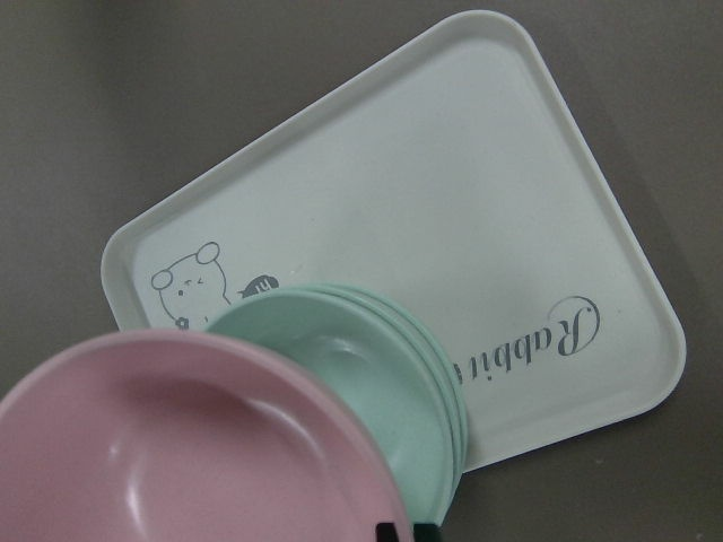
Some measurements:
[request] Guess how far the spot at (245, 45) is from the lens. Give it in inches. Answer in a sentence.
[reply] The distance from the camera to the spot at (245, 45) is 12.5 inches.
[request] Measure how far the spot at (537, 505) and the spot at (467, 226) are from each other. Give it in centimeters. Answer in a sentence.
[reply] The distance of the spot at (537, 505) from the spot at (467, 226) is about 15.2 centimeters.
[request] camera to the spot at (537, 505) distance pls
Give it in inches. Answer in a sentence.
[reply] The depth of the spot at (537, 505) is 10.8 inches.
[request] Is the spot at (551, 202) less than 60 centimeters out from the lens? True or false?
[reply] True.
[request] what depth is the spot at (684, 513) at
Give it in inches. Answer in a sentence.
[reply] The camera is separated from the spot at (684, 513) by 10.0 inches.
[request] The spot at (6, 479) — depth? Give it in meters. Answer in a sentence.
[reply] Measured from the camera, the spot at (6, 479) is 0.173 meters away.
